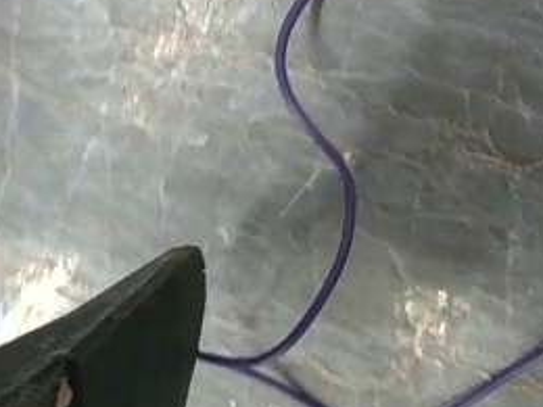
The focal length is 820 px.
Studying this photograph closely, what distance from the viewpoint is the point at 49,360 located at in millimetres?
101

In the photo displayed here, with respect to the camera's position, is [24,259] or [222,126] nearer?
[222,126]

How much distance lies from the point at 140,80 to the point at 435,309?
7.2 cm

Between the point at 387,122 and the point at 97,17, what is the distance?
0.191 feet

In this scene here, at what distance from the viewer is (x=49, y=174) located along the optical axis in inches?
6.90

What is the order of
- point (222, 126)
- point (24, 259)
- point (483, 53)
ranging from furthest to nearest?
1. point (24, 259)
2. point (222, 126)
3. point (483, 53)

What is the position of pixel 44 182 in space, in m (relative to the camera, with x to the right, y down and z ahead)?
(-0.045, -0.004, 0.176)

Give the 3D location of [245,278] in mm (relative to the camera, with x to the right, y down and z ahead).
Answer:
(-5, 15, 170)

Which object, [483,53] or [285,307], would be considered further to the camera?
[285,307]

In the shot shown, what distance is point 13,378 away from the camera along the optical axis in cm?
9.5

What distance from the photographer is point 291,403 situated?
0.178m

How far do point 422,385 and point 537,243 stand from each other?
40mm

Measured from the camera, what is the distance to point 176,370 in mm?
139

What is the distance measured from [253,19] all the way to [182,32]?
0.046 feet

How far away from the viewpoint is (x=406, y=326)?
0.163 metres

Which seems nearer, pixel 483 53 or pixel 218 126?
pixel 483 53

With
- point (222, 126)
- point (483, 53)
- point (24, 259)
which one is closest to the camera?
point (483, 53)

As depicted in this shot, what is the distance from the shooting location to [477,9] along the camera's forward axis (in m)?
0.138

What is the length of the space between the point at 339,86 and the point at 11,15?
0.065 metres

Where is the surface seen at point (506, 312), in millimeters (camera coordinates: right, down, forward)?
(46, 21, 156)

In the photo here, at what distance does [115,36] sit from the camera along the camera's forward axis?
160 mm

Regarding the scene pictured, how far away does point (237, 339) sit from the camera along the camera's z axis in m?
0.176

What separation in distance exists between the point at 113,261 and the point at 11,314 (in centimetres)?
2.9
